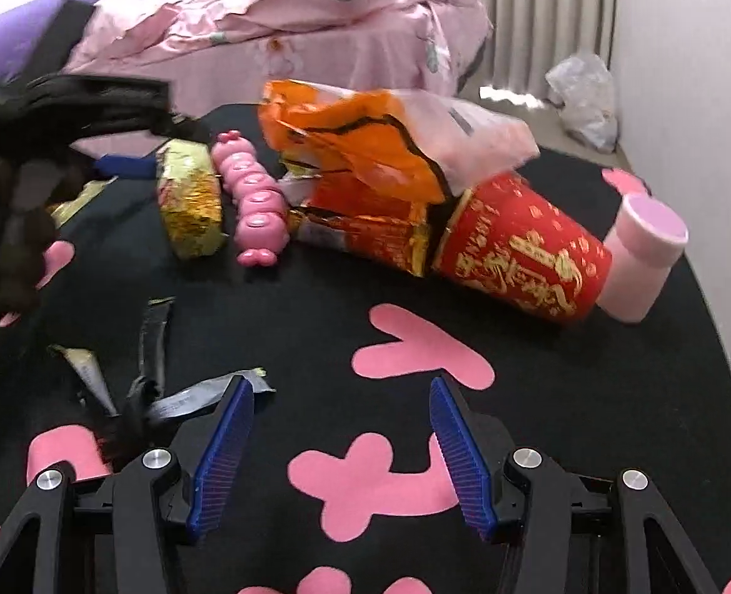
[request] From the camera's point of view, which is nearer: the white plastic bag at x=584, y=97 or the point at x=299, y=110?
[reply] point at x=299, y=110
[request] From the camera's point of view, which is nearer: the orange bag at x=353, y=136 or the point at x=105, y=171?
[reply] orange bag at x=353, y=136
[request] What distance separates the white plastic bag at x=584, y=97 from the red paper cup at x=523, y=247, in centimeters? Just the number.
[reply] 173.7
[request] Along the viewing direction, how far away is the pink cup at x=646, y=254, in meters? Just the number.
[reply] 0.179
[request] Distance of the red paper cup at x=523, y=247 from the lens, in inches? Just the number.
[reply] 7.0
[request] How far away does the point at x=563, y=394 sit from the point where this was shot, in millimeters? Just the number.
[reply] 175
